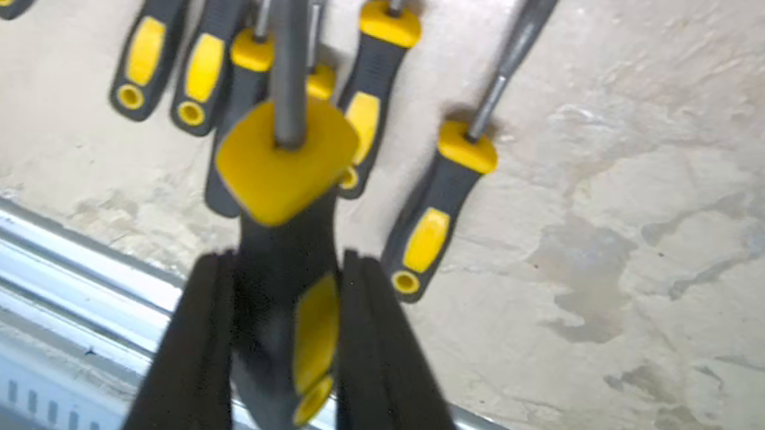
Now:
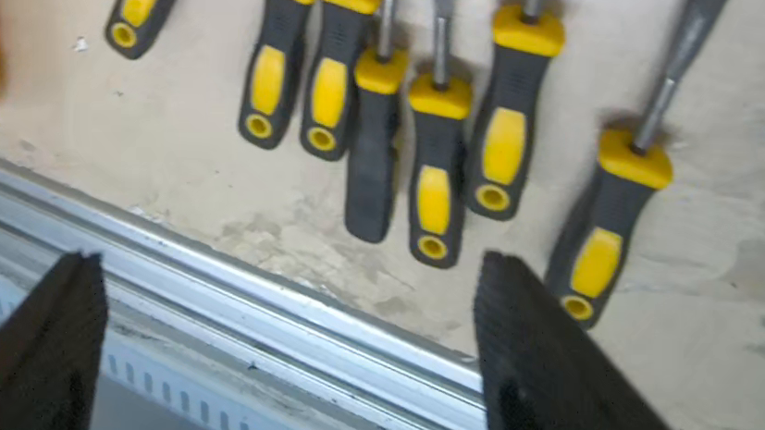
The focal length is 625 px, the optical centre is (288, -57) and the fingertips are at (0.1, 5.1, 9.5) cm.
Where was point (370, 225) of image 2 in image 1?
[228, 200]
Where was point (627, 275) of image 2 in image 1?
[451, 256]
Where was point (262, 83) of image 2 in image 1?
[139, 54]
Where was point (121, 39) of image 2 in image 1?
out of view
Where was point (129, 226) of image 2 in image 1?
out of view
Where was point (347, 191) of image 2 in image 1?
[210, 166]
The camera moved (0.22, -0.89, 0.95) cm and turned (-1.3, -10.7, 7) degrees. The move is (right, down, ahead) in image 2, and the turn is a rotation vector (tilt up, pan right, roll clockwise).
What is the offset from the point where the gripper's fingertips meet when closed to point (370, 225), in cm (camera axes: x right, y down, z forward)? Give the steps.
Match in image 1: (228, 200)
Lens distortion: small
Without the rotation = (228, 200) rotated by (1.3, 10.7, -7) degrees = (376, 183)
Parallax in y = 183 − 225 = -42 px
Pixels from centre = 183 − (-57) = 240 px
Depth = (focal length × move down − pixels from centre × move ahead) / parallax = (625 × (-0.89) − 240 × 0.95) / (-42) = (-556.25 − 228) / (-42) = -784.25 / (-42) = 18.7 cm
Right of the camera ≈ 2.4 cm
Down from the camera ≈ 7.9 cm
From the fingertips = (right, down, depth) − fingertips = (2.4, 7.9, 18.7) − (0.1, 5.1, 9.5) = (2.3, 2.8, 9.2) cm
Is that point where the fingertips would close? no
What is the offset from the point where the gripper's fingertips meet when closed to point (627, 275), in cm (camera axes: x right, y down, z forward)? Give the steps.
Match in image 1: (451, 256)
Lens distortion: small
Without the rotation = (451, 256) rotated by (1.3, 10.7, -7) degrees = (621, 230)
Parallax in y = 230 − 275 = -45 px
Pixels from centre = 230 − (-57) = 287 px
Depth = (focal length × move down − pixels from centre × move ahead) / parallax = (625 × (-0.89) − 287 × 0.95) / (-45) = (-556.25 − 272.65) / (-45) = -828.9 / (-45) = 18.4 cm
Right of the camera ≈ 10.0 cm
Down from the camera ≈ 9.2 cm
From the fingertips = (right, down, depth) − fingertips = (10.0, 9.2, 18.4) − (0.1, 5.1, 9.5) = (9.9, 4.1, 8.9) cm
Is that point where the fingertips would close? no
